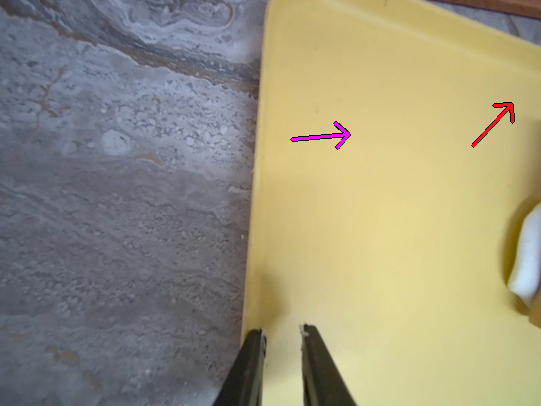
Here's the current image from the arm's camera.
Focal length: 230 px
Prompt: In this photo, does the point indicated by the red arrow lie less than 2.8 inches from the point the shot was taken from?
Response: no

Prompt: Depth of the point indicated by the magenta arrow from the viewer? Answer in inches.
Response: about 4.7 inches

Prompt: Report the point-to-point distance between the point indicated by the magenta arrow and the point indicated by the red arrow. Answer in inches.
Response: about 4.9 inches

